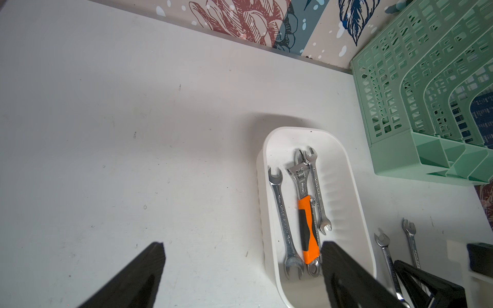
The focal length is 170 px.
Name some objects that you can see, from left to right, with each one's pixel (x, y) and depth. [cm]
- silver wrench: [292, 258]; 28.8 cm
- orange black adjustable wrench: [299, 173]; 34.1 cm
- silver wrench: [324, 224]; 32.1 cm
- white plastic tray: [342, 203]; 31.2 cm
- silver wrench: [409, 229]; 37.1 cm

